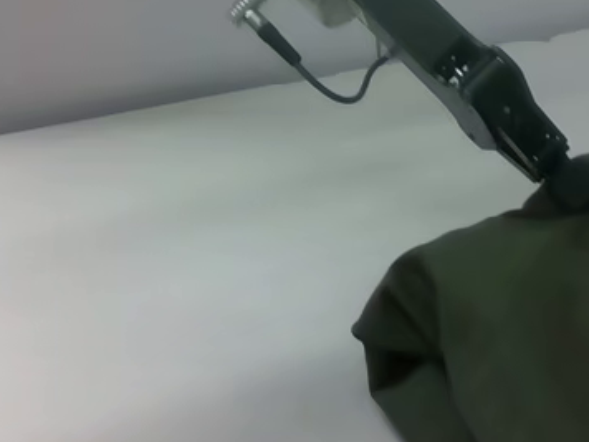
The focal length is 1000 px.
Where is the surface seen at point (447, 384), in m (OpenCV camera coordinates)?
(0.069, 0.073, 0.452)

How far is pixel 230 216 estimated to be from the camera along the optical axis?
0.661m

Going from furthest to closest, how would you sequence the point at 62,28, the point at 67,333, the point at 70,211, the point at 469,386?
the point at 62,28, the point at 70,211, the point at 67,333, the point at 469,386

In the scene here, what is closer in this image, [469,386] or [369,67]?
[469,386]

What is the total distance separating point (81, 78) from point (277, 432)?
52.1cm

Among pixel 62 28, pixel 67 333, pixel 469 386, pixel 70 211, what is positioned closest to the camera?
pixel 469 386

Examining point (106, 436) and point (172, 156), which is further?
point (172, 156)

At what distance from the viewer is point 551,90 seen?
819 millimetres

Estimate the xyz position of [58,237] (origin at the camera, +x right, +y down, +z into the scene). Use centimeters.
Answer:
(-15.2, 1.0, 66.0)

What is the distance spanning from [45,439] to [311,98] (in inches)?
18.36

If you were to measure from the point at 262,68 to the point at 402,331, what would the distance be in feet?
1.593

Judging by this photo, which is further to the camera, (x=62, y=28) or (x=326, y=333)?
(x=62, y=28)

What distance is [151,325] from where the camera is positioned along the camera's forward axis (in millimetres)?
545

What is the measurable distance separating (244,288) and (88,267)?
0.351 ft

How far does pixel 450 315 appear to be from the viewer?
1.548 ft

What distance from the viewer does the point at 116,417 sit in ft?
1.551

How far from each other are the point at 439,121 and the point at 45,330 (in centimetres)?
36.1

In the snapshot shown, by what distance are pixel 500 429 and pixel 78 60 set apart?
0.583 metres

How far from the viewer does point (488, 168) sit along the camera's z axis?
2.242 ft

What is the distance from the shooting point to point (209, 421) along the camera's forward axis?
46.2cm

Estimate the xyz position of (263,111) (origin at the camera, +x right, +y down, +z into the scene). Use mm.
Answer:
(-26, -92, 845)

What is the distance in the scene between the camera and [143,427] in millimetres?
462

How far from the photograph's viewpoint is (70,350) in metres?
0.531
